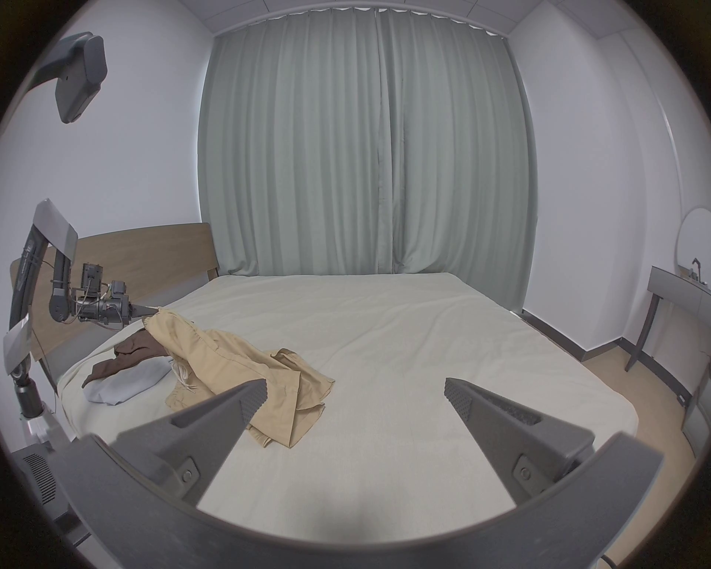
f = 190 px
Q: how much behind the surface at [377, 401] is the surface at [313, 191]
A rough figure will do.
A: Along the optical axis, the surface at [313, 191] lies beyond the surface at [377, 401] by 913mm.
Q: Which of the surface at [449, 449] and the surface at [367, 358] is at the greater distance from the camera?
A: When the surface at [449, 449] and the surface at [367, 358] are compared by camera distance, the farther is the surface at [367, 358].
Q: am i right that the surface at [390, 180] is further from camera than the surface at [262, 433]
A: yes
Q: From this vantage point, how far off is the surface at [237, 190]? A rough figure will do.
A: In camera coordinates, the surface at [237, 190] has a depth of 1272mm.
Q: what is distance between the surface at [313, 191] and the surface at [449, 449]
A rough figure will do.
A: Straight-line distance, the surface at [313, 191] to the surface at [449, 449]: 1507mm.
